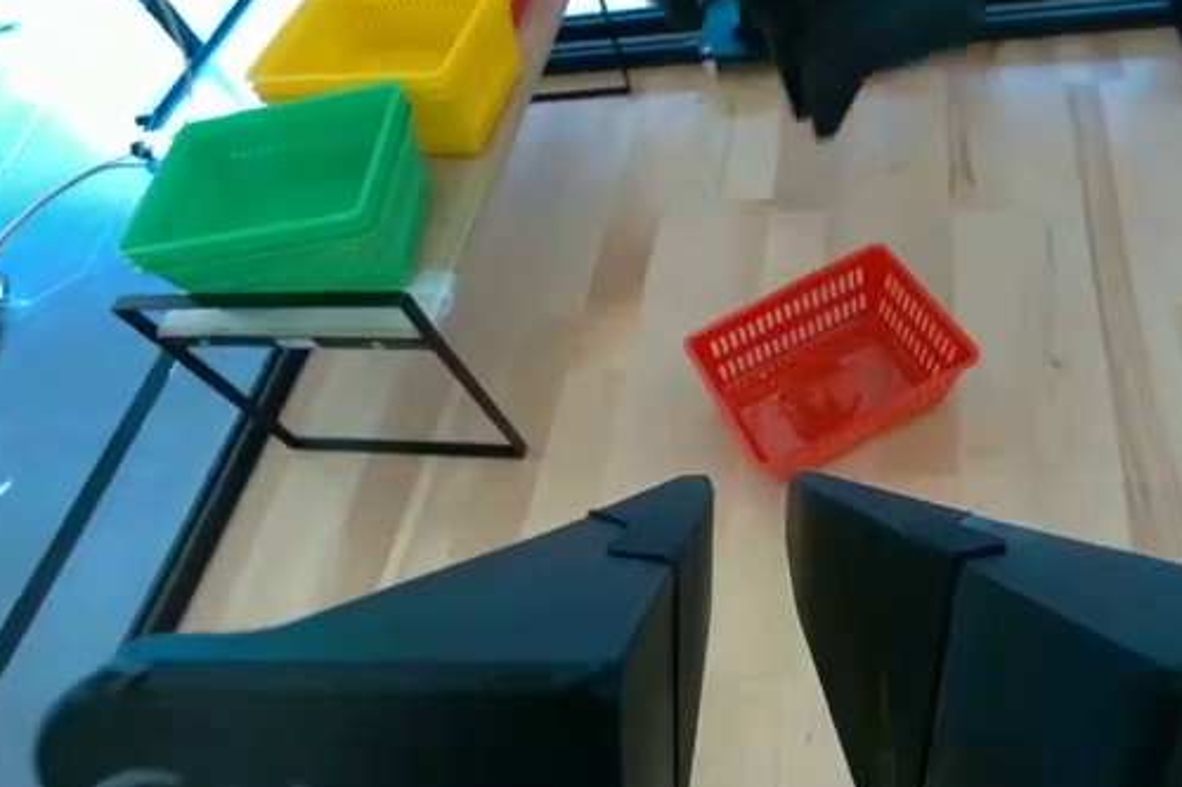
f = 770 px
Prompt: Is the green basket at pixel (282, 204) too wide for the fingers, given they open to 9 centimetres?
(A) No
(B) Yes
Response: (B) Yes

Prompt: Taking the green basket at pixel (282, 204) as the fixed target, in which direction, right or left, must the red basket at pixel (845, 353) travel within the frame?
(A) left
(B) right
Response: (A) left

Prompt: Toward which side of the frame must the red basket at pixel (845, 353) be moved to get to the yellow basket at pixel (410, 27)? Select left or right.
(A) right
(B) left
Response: (B) left

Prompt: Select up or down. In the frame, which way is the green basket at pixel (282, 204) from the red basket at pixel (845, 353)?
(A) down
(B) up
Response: (B) up

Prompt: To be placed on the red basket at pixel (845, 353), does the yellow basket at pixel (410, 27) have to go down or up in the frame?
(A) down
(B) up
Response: (A) down

